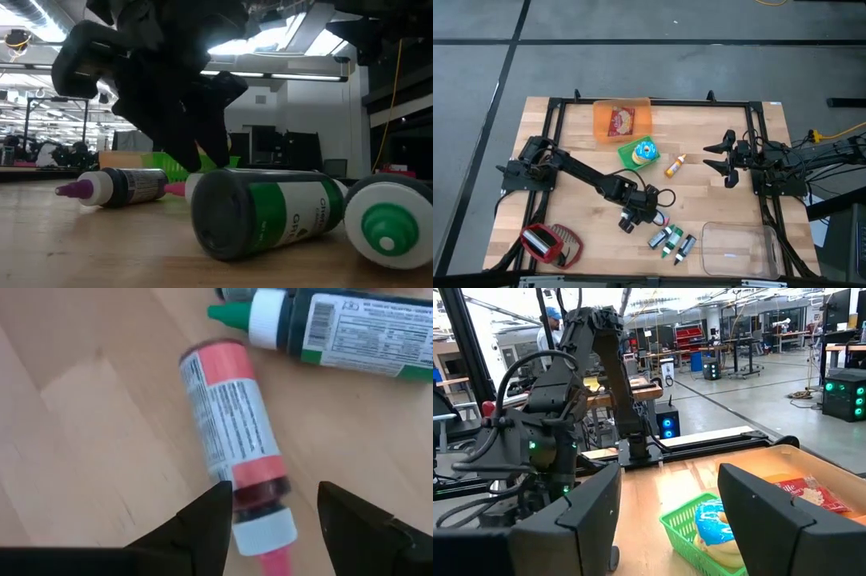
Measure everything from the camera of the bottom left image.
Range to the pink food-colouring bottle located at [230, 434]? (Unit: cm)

12.2 cm

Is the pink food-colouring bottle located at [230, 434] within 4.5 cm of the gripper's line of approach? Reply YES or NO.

YES

